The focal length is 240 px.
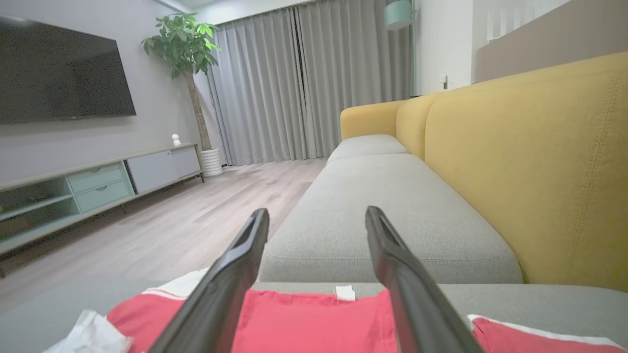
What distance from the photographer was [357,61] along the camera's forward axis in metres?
3.25

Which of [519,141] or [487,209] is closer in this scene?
[519,141]

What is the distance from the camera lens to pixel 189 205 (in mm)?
2205

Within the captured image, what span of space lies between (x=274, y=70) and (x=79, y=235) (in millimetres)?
3002

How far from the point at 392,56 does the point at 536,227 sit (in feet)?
11.05

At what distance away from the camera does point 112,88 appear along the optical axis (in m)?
2.19

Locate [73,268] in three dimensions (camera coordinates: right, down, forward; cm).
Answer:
(-135.9, 41.1, 130.7)

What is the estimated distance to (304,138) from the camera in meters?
3.73

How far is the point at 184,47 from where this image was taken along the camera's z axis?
2.77 metres

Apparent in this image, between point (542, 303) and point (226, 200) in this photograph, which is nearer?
point (542, 303)

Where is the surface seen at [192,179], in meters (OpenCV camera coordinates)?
(-1.661, -0.231, 3.268)

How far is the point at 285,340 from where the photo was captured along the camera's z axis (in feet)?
0.92

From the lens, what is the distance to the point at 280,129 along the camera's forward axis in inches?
148.04

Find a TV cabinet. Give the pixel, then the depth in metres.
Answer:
[97,186], 1.818 metres

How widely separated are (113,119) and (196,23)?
5.131 feet

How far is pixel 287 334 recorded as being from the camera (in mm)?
290

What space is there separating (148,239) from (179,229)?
0.19 meters

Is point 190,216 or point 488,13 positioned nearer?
point 488,13
